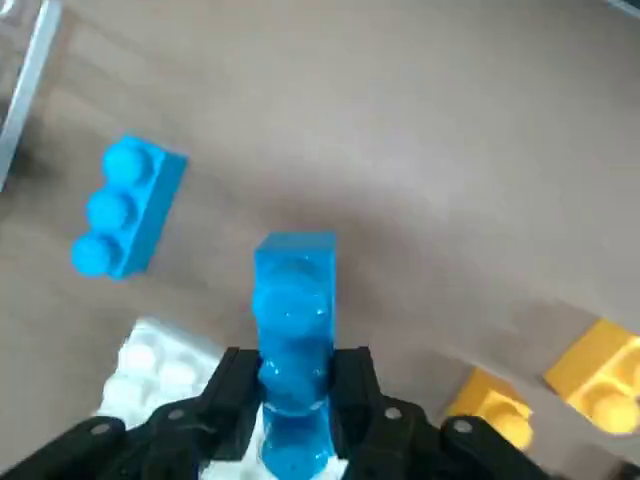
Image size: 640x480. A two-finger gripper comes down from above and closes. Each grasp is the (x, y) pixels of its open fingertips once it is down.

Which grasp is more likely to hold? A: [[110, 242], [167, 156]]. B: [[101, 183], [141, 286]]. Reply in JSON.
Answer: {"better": "B", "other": "too_narrow"}

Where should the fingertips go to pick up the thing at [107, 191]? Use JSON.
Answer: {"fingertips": [[84, 230], [184, 179]]}

